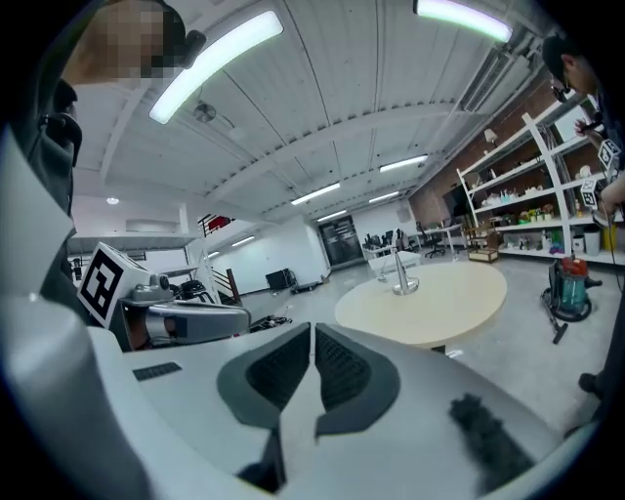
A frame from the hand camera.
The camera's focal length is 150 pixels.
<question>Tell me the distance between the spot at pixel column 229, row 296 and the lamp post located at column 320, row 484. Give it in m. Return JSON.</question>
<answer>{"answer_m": null}</answer>
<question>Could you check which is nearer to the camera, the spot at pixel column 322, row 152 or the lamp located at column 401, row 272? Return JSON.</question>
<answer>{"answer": "lamp located at column 401, row 272"}</answer>
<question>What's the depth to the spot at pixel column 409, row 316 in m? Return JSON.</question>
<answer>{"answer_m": 0.55}</answer>
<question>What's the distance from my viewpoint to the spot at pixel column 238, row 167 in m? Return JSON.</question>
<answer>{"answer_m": 2.30}</answer>
